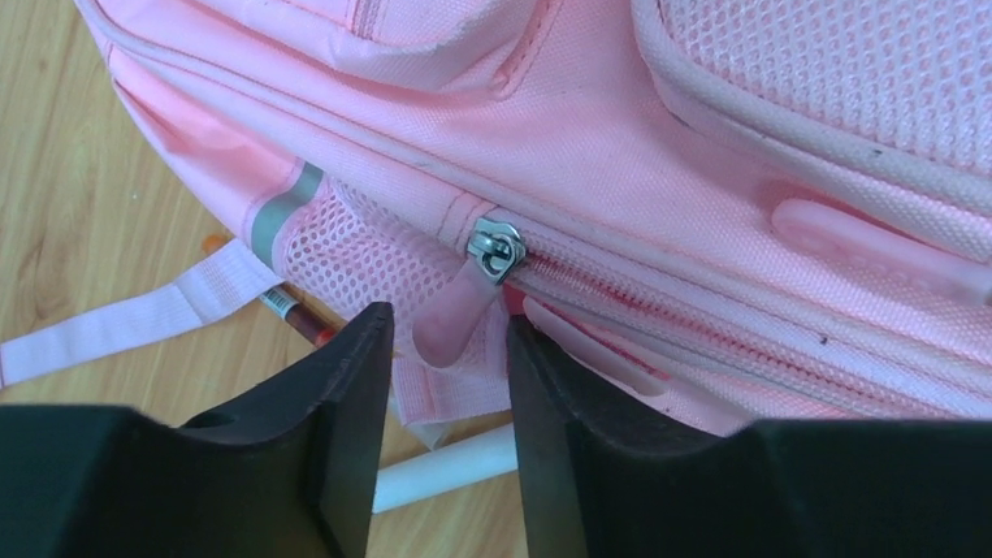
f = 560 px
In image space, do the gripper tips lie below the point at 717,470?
No.
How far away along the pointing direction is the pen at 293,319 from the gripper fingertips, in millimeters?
That'd be 47 millimeters.
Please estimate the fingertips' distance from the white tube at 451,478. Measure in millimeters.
Distance is 84 millimeters.
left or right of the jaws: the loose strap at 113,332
Left!
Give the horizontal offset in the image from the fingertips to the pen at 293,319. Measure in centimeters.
6.7 centimeters left, approximately.
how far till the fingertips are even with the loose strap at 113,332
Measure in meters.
Roughly 0.072 meters ahead of the tips.
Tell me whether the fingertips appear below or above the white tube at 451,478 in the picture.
In the picture, the fingertips are above the white tube at 451,478.
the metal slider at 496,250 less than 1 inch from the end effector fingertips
no
